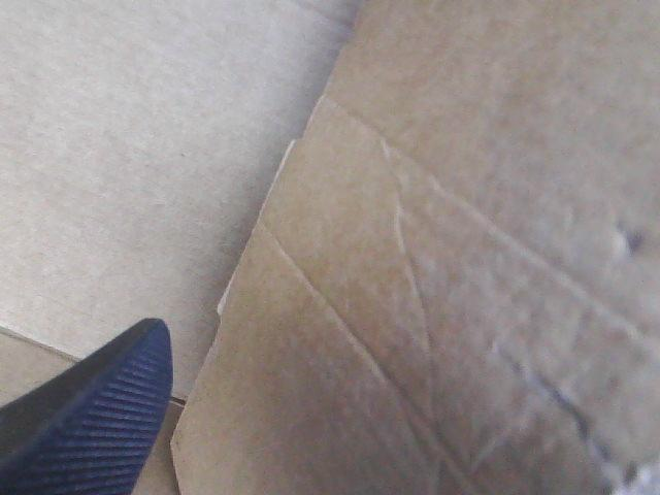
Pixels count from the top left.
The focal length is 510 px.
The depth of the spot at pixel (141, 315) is 19.3 centimetres.
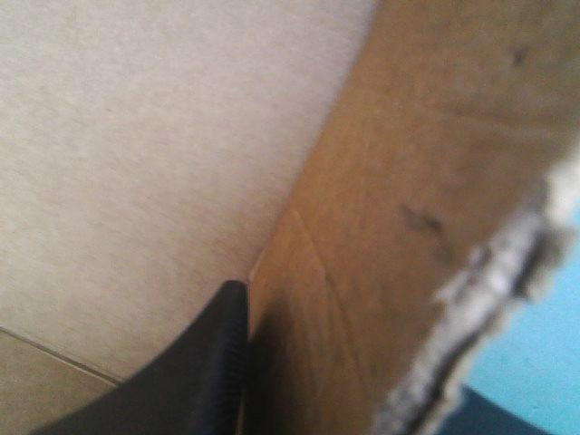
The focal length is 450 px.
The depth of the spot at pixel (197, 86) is 15.0 centimetres.
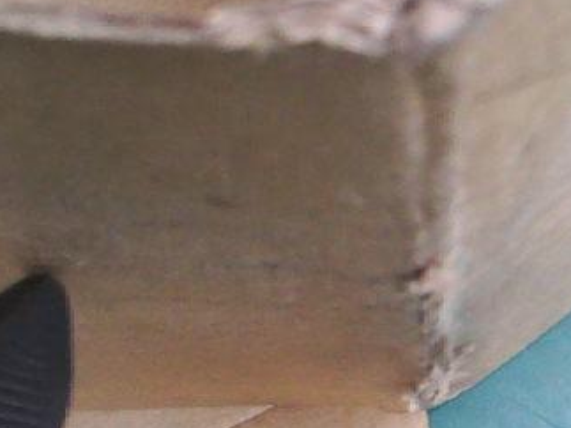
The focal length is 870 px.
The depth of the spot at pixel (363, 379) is 18.2 centimetres.
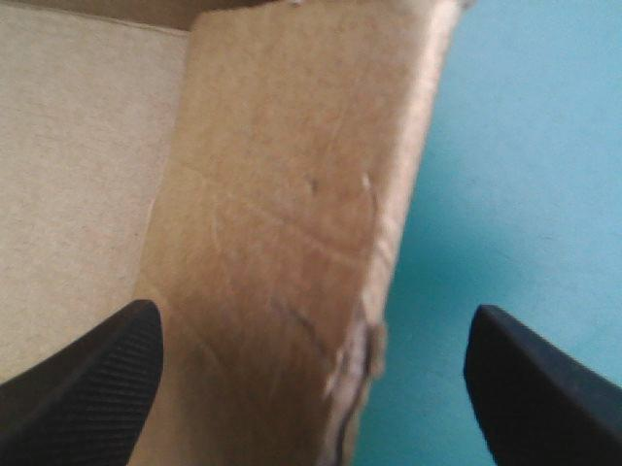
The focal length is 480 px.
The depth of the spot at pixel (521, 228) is 17.7 centimetres.
